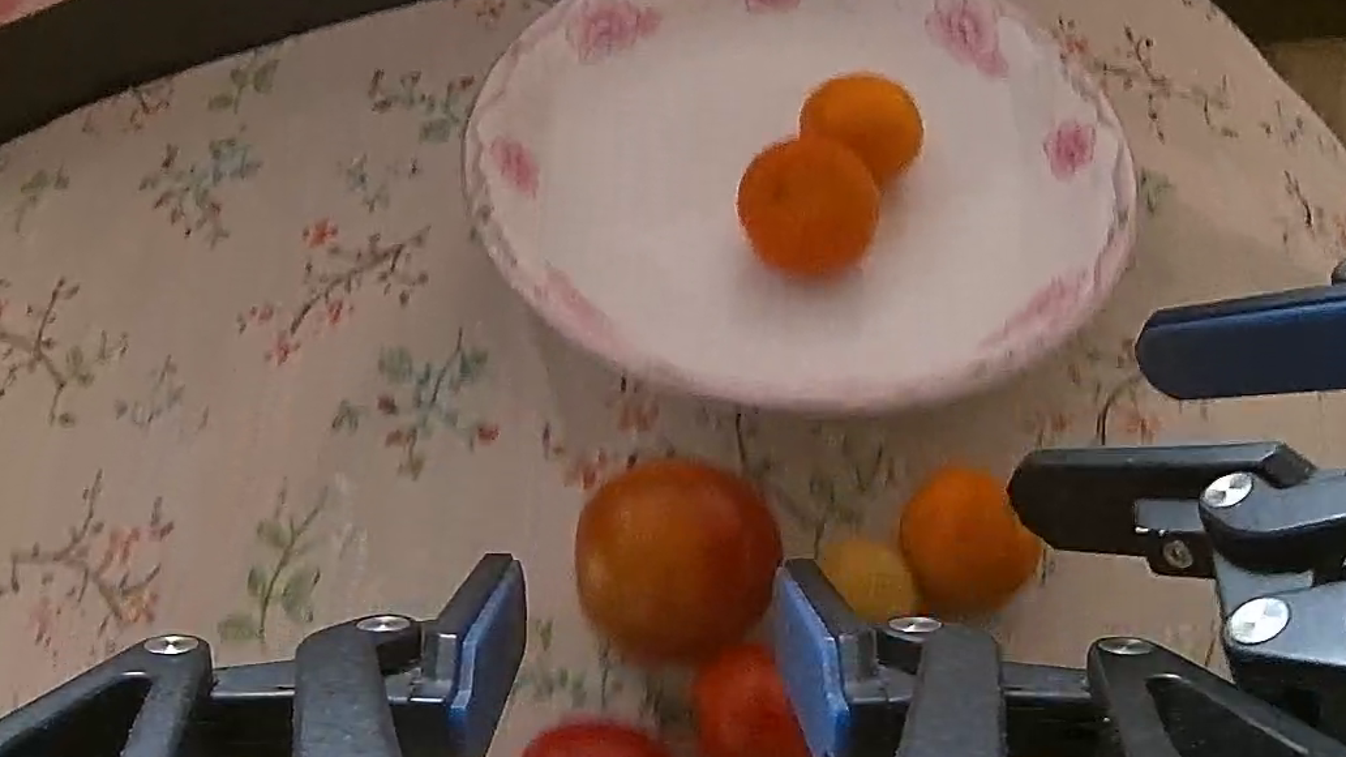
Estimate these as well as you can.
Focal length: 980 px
- breadth of the orange seen at (805, 195): 3.6 centimetres
- the orange seen at (805, 195) distance from lens: 23.7 centimetres
